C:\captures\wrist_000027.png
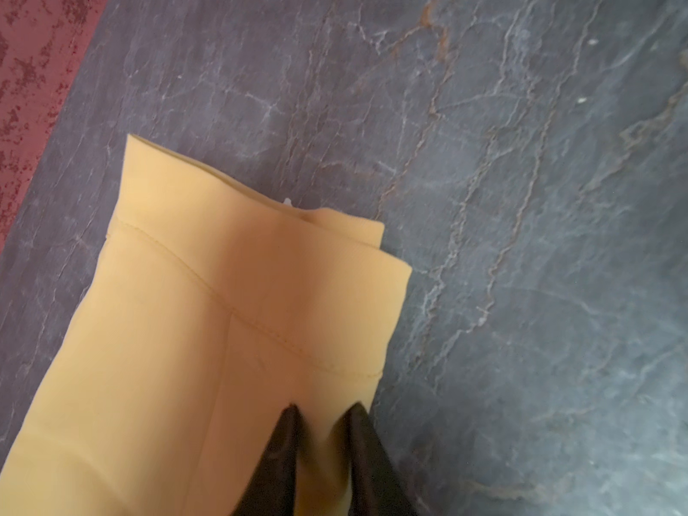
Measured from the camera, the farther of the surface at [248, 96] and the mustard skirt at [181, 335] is the surface at [248, 96].
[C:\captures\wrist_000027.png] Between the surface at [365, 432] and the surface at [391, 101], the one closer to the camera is the surface at [365, 432].
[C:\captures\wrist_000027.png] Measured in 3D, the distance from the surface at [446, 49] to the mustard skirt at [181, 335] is 15 centimetres.
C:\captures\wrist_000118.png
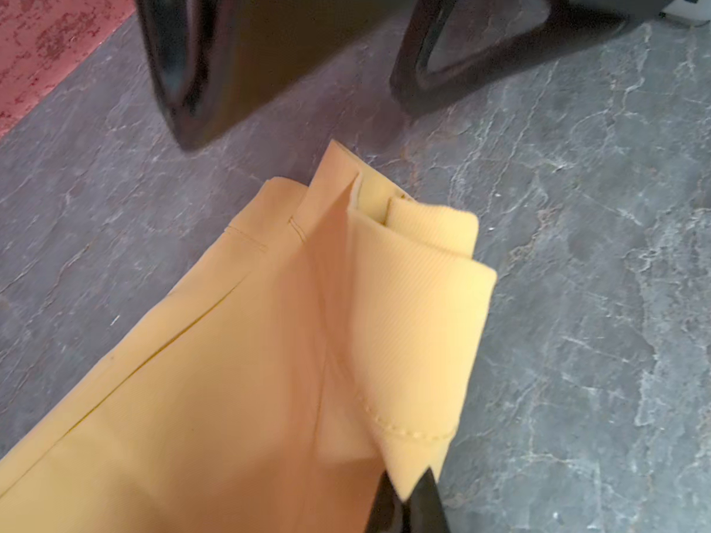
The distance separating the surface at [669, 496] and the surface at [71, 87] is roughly 45 centimetres.
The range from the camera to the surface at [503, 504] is 15 centimetres.
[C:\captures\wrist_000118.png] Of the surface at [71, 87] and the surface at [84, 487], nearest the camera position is the surface at [84, 487].
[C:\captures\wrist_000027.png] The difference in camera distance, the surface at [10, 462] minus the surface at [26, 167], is -13 centimetres.
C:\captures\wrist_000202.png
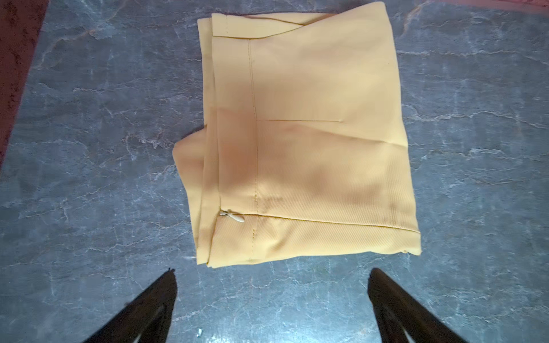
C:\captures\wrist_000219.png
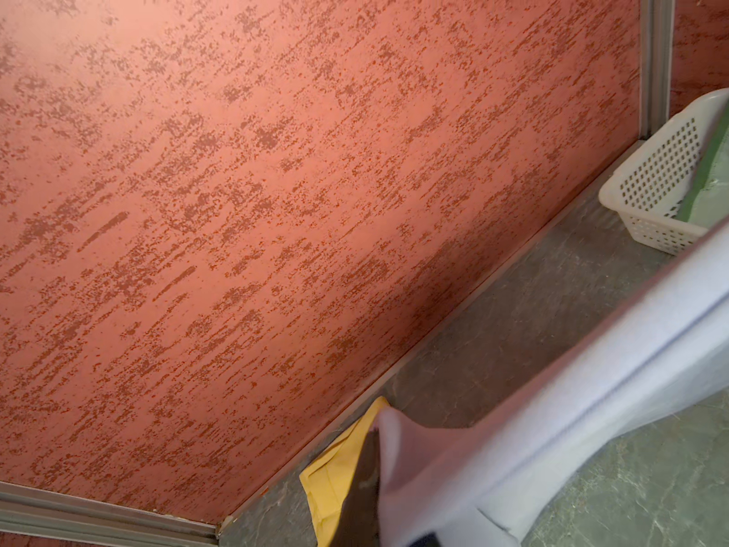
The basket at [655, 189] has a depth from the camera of 48 centimetres.
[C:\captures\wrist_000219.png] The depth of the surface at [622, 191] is 46 centimetres.
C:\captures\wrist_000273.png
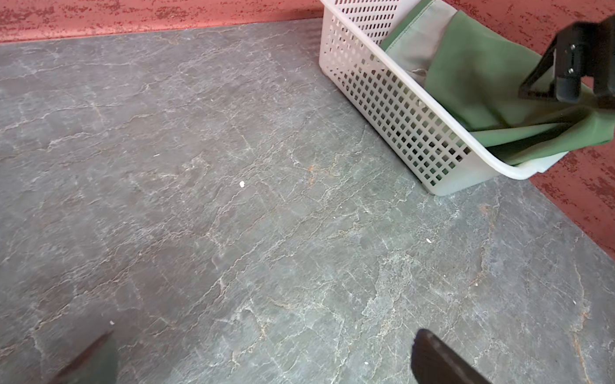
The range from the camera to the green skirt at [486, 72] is 47 centimetres.
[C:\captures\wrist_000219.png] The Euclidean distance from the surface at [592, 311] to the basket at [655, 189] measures 22 centimetres.
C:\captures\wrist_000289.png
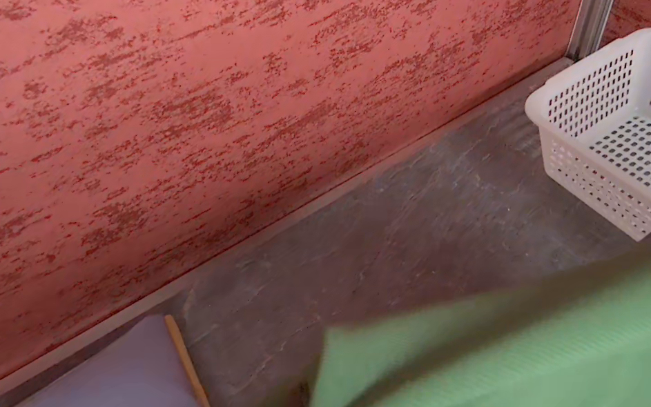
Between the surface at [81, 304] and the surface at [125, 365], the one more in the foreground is the surface at [125, 365].
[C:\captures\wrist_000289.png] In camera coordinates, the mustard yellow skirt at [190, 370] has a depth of 50 centimetres.
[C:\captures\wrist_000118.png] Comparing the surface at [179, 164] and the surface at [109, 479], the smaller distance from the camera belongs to the surface at [109, 479].
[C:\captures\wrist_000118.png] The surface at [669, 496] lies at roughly 13 centimetres from the camera.
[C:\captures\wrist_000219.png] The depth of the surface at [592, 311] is 46 centimetres.
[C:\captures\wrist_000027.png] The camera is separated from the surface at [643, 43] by 9 centimetres.
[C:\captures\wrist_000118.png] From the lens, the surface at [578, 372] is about 15 centimetres away.
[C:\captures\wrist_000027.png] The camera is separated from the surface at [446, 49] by 12 centimetres.
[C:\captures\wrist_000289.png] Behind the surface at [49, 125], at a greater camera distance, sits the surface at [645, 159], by 22 centimetres.
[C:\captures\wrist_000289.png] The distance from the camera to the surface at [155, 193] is 50 centimetres.
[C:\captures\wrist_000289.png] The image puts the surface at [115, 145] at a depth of 43 centimetres.
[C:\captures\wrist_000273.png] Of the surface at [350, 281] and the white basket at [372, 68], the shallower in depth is the surface at [350, 281].
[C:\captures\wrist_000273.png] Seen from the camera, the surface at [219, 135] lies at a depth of 35 centimetres.
